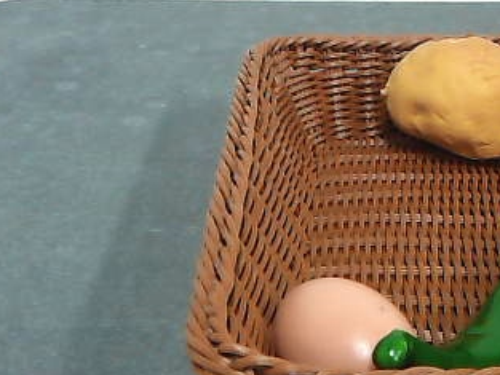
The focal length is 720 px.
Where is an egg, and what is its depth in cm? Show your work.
Pixel: (331, 323)
Edge pixels: (273, 324), (409, 324)
Span in pixels = 409 - 273 = 136 px
Real span ~ 4.8 cm
Distance = focal length * real span / span in pixels = 720 * 4.8 / 136 = 25.4 cm
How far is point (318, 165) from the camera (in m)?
0.41
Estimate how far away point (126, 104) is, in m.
0.50
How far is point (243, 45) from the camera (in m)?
0.60
